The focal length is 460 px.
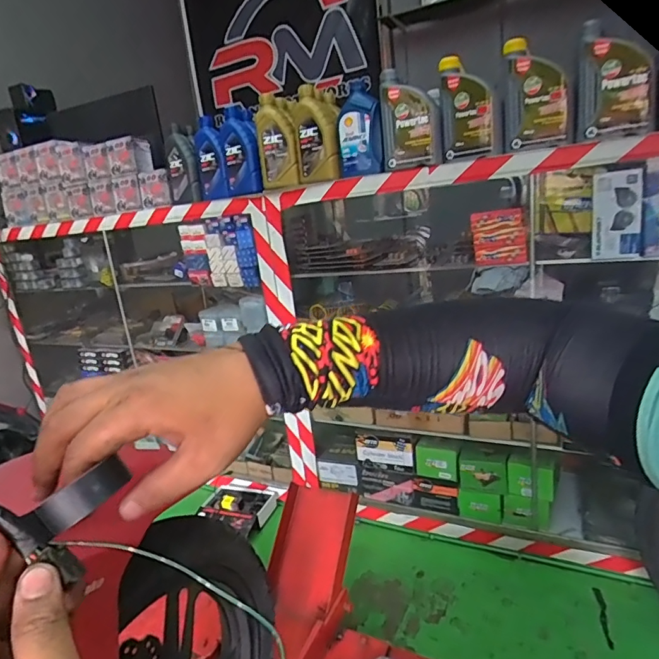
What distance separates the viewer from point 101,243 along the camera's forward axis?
5.608ft

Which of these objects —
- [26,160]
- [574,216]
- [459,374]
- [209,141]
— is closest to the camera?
[459,374]

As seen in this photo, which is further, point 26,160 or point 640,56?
point 26,160

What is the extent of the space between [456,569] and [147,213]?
4.691ft

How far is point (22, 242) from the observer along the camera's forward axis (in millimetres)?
1929

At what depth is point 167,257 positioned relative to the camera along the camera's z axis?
5.885 feet

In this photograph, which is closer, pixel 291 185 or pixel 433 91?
pixel 433 91

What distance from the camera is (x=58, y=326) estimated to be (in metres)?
2.21

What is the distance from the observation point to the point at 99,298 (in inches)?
94.80

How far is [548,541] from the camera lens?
1.24 metres

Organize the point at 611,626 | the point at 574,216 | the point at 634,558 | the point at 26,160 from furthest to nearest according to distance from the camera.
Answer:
the point at 574,216 → the point at 26,160 → the point at 634,558 → the point at 611,626

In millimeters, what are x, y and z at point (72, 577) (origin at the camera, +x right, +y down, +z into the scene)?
(-135, 130, 243)

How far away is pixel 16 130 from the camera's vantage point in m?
1.97

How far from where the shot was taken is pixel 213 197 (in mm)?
1395

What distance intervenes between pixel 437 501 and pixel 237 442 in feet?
3.90

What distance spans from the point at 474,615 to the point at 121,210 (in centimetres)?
159.4

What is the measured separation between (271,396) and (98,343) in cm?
180.6

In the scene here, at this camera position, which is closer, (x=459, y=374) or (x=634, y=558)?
(x=459, y=374)

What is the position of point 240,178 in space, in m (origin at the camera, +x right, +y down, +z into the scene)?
(-0.253, -0.432, 1.324)

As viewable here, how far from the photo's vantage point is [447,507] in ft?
4.37

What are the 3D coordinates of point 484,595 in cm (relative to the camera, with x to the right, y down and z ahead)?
(38.6, 66.2, 115.4)

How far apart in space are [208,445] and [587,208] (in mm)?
2244

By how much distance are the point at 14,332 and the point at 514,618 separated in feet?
7.05
